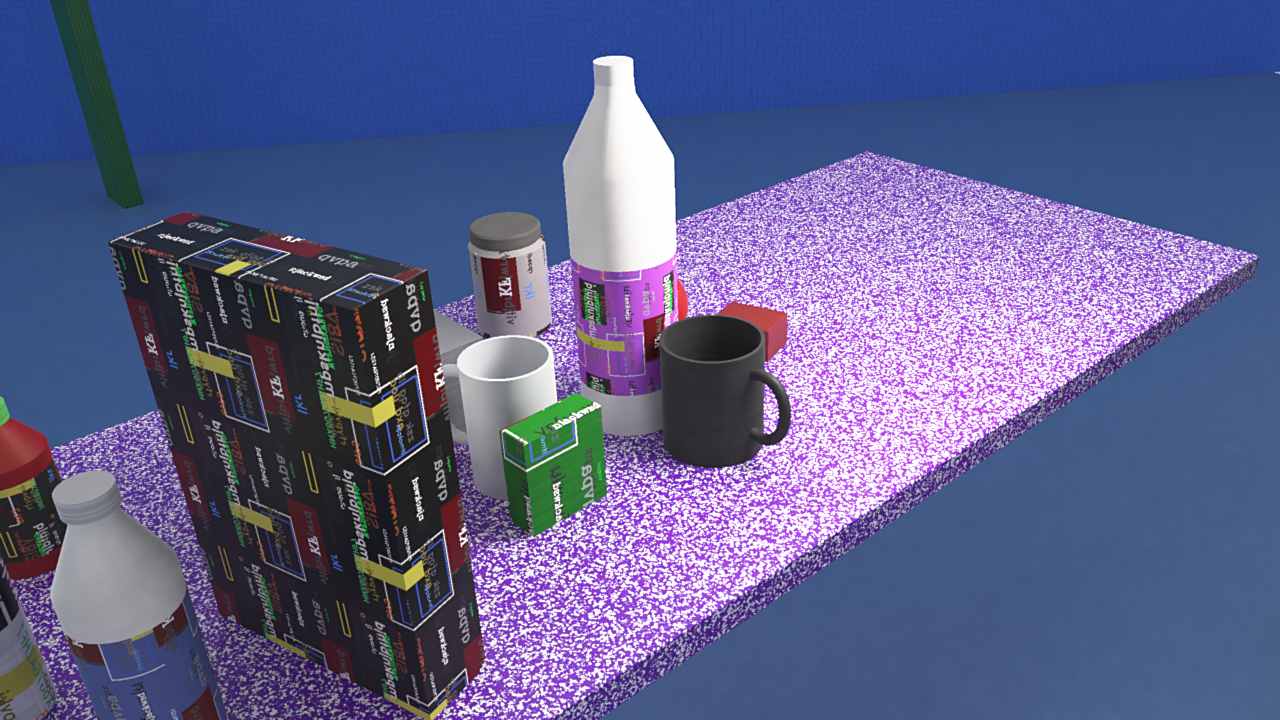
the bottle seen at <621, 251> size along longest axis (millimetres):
316
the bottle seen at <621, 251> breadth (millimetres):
84
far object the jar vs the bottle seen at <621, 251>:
jar
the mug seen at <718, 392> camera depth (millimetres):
851
